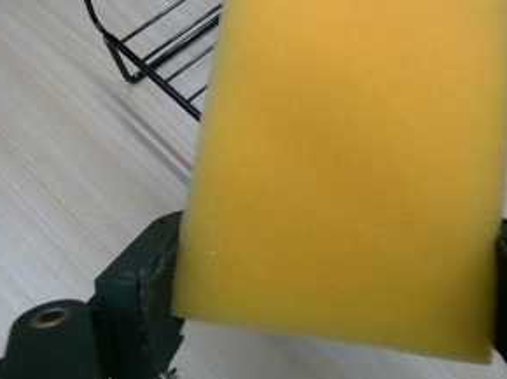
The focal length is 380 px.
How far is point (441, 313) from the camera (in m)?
0.08
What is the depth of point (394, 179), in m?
0.08
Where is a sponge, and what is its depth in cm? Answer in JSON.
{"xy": [343, 213], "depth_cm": 7.9}
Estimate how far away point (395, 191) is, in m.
0.08
